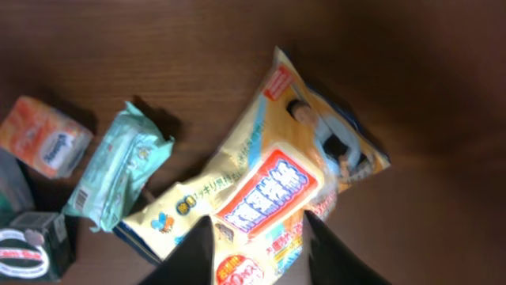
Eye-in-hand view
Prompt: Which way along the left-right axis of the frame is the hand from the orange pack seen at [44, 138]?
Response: right

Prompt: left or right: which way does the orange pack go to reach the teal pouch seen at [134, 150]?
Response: right

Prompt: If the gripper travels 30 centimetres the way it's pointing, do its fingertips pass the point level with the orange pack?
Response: yes

